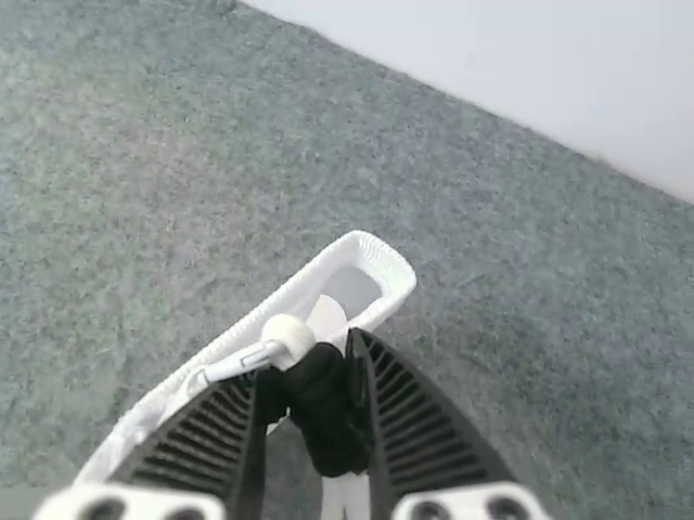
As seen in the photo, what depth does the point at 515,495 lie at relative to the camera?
7.7 centimetres

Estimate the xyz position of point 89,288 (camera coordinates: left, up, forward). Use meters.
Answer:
(0.213, -0.022, 0.393)

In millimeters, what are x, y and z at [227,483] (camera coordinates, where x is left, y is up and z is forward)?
(22, -37, 82)

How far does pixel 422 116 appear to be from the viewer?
511 mm

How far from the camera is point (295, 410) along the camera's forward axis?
119 mm

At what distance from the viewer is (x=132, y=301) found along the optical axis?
1.262 ft

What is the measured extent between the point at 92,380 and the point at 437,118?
39.3 centimetres

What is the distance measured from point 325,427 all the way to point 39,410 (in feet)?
1.042

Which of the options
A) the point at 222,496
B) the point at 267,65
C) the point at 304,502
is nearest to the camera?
the point at 222,496

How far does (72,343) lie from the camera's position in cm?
37.0

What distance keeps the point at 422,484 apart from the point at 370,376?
0.033 metres

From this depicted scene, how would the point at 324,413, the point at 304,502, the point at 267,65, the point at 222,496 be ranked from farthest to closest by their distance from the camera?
1. the point at 267,65
2. the point at 304,502
3. the point at 324,413
4. the point at 222,496

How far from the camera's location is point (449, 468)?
0.085 m

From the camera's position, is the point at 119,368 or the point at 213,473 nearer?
the point at 213,473

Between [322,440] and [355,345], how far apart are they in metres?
0.025

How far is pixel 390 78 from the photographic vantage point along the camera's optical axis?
0.539 metres

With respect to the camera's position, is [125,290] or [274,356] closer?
[274,356]

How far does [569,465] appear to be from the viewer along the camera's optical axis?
0.327 m

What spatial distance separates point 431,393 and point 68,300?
0.374 meters

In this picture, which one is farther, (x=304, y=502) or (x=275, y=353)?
(x=304, y=502)

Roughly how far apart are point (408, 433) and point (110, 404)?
31.4 cm

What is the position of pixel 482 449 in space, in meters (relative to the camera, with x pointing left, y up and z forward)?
(-0.023, -0.034, 0.089)

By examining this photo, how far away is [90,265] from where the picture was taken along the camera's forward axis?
403 millimetres
